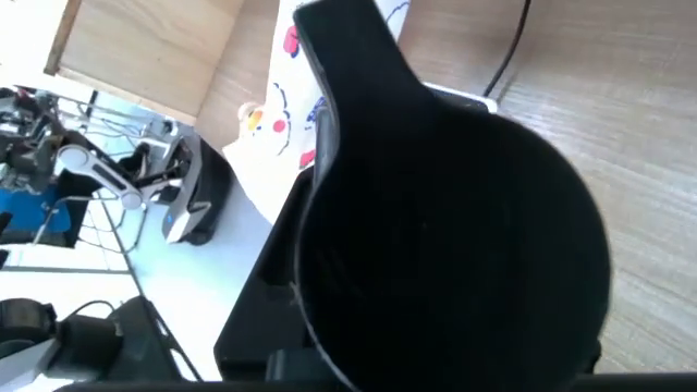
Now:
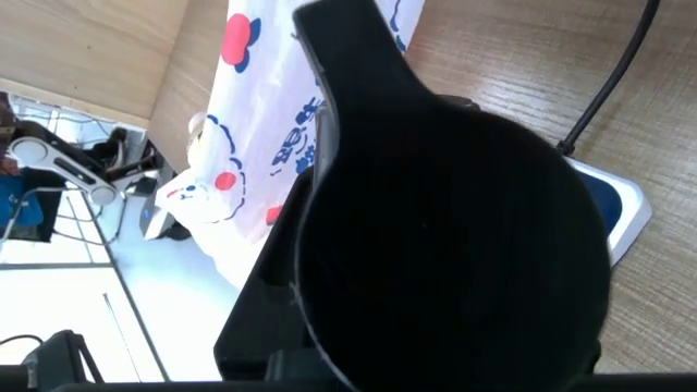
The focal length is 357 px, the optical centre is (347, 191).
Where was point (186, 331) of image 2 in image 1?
[200, 331]
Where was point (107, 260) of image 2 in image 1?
[124, 268]
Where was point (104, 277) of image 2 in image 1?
[120, 283]
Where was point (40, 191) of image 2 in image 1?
[71, 199]
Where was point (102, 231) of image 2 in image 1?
[122, 241]
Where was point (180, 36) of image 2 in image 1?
[225, 52]
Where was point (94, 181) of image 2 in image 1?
[124, 187]
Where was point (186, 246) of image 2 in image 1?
[205, 250]
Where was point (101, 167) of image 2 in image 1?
[130, 175]
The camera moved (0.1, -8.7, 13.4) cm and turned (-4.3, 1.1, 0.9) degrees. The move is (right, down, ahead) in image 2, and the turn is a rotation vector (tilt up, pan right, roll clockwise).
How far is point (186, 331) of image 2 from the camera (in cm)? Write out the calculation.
In image 1: (200, 331)
Lens distortion: small
Corrected for the turn = (200, 331) rotated by (4.3, -1.1, -0.9) degrees = (198, 304)
Shift in y = 304 - 331 = -27 px
Pixels from centre = 304 - 191 = 113 px
Depth = (focal length * move down - pixels from centre * move ahead) / shift = (357 * (-8.7) - 113 * 13.4) / (-27) = (-3105.9 - 1514.2) / (-27) = -4620.1 / (-27) = 171.1 cm
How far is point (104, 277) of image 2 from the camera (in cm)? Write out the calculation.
In image 1: (120, 283)
Lens distortion: small
Corrected for the turn = (120, 283) rotated by (4.3, -1.1, -0.9) degrees = (115, 259)
Shift in y = 259 - 277 = -18 px
Pixels from centre = 259 - 191 = 68 px
Depth = (focal length * move down - pixels from centre * move ahead) / shift = (357 * (-8.7) - 68 * 13.4) / (-18) = (-3105.9 - 911.2) / (-18) = -4017.1 / (-18) = 223.2 cm
